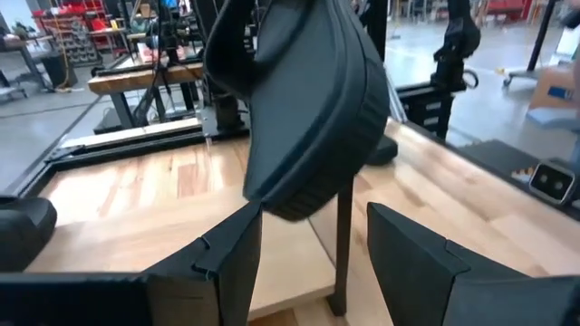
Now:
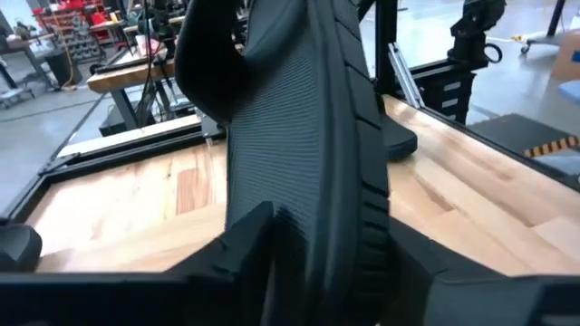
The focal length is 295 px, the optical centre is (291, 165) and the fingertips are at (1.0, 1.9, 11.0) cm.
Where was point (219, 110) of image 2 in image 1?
[241, 89]
